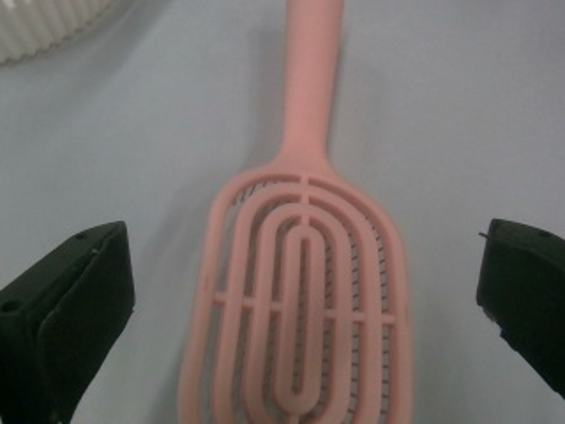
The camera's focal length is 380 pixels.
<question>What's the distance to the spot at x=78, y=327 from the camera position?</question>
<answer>The camera is separated from the spot at x=78, y=327 by 67 mm.</answer>
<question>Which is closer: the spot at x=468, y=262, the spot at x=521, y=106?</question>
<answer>Looking at the spot at x=468, y=262 and the spot at x=521, y=106, the camera sits closer to the spot at x=468, y=262.</answer>
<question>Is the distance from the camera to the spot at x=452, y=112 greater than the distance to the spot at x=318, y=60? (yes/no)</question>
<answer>Yes</answer>
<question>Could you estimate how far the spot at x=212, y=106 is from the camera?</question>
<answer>The range from the camera to the spot at x=212, y=106 is 196 mm.</answer>
